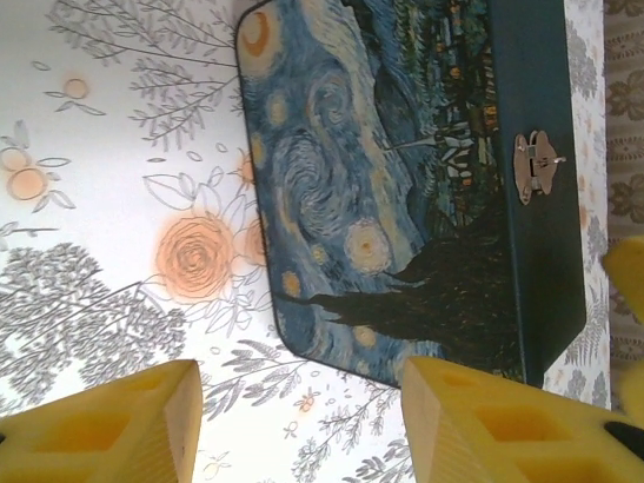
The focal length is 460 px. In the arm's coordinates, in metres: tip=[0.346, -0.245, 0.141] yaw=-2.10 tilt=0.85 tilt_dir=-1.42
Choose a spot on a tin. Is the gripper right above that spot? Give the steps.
Tin: pixel (407, 163)
Spot straight below the gripper: (100, 307)
Offset right in the picture ≈ 0.075 m
Offset up in the picture ≈ 0.054 m
Picture right, in the arm's axes = (cos(yaw), sin(yaw)) = (cos(-2.10), sin(-2.10)) = (-0.505, -0.863)
Picture up, in the arm's axes = (-sin(yaw), cos(yaw)) = (0.863, -0.505)
Move = offset right × picture right + offset up × picture up = 0.075 × (-0.505, -0.863) + 0.054 × (0.863, -0.505) = (0.009, -0.092) m
New position = tip + move = (0.346, -0.245) + (0.009, -0.092) = (0.355, -0.337) m
Distance to move = √(0.009² + (-0.092)²) = 0.092 m
Lined up (within 0.02 m)? 0.092 ≥ 0.02, so no
